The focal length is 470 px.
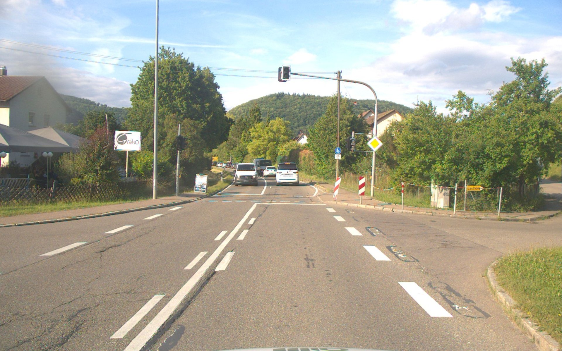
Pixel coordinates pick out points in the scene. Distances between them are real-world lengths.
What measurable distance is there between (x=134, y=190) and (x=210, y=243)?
16.6m

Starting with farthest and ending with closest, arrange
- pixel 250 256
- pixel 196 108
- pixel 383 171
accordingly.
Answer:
pixel 196 108
pixel 383 171
pixel 250 256

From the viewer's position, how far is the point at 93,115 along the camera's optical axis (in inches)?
1706

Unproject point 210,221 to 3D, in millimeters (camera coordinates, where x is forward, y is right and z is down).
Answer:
(13879, -2204, 1360)

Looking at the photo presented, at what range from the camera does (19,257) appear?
8550 mm

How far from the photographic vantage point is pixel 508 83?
21.6 m

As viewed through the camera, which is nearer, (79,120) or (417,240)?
(417,240)

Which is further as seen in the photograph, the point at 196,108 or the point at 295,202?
the point at 196,108

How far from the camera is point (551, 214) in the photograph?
784 inches

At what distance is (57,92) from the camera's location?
47.4 meters

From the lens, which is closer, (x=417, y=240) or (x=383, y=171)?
(x=417, y=240)

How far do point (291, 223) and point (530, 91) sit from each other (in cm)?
1431

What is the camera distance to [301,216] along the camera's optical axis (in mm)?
15102

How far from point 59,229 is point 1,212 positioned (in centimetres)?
393

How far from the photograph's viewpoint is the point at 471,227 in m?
13.9

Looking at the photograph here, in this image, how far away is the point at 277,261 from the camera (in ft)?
25.5

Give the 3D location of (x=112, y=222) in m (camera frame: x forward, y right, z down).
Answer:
(14.22, -5.21, 1.42)

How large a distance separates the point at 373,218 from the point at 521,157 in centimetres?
877

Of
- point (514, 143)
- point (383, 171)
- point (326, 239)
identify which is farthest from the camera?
point (383, 171)

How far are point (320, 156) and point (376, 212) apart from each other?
34.1 metres

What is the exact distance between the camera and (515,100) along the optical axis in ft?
68.8

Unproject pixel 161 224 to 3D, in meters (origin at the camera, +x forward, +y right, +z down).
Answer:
(13.40, -3.53, 1.39)

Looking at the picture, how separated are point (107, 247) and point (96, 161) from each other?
13759 mm
